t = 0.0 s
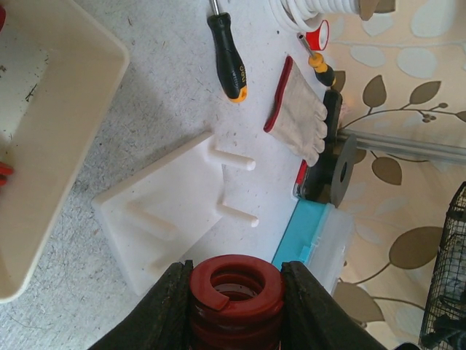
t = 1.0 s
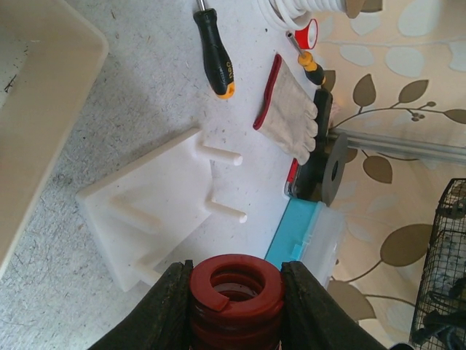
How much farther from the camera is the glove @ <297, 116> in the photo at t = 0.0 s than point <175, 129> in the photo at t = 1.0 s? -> 0.197 meters
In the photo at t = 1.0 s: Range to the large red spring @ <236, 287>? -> 0.096 meters
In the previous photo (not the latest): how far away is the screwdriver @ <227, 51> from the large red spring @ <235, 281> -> 0.275 meters
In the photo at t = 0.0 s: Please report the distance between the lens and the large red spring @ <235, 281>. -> 0.097 meters
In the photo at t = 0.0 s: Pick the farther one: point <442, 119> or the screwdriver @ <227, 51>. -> point <442, 119>
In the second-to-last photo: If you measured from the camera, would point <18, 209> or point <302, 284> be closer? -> point <302, 284>
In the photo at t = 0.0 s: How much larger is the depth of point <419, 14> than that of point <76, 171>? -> 0.343 meters
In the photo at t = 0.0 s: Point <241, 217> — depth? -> 0.351 meters
